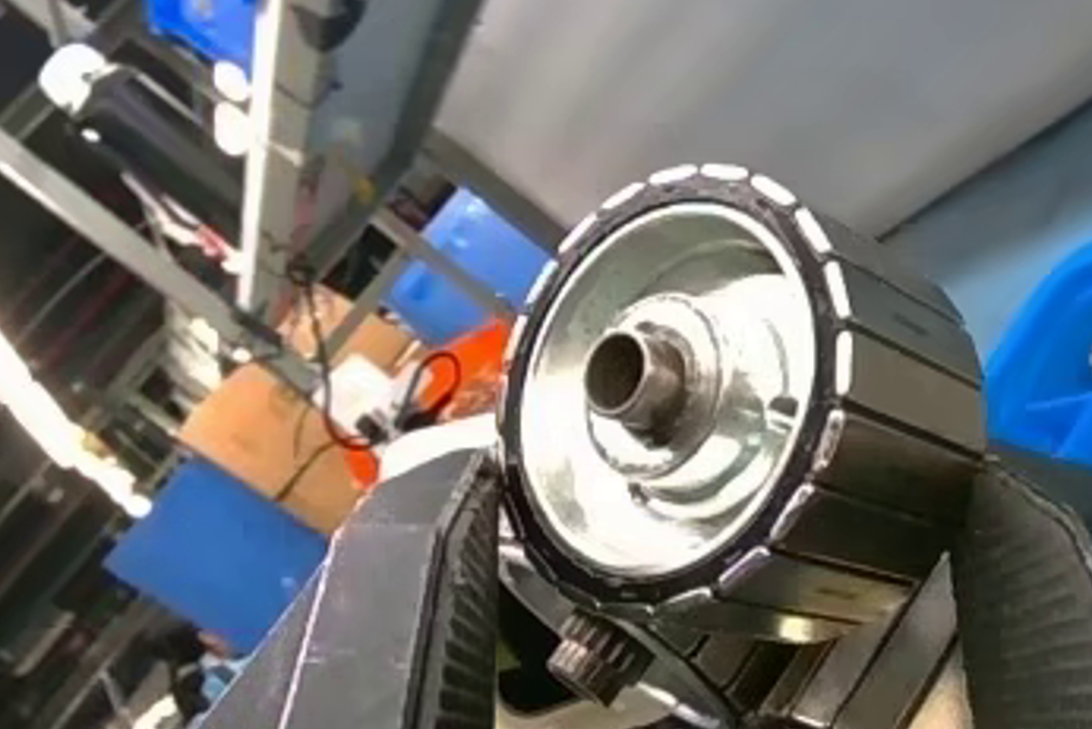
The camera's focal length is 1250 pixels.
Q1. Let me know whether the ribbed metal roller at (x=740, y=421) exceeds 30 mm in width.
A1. yes

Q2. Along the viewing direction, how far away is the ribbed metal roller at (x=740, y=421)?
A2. 99 mm

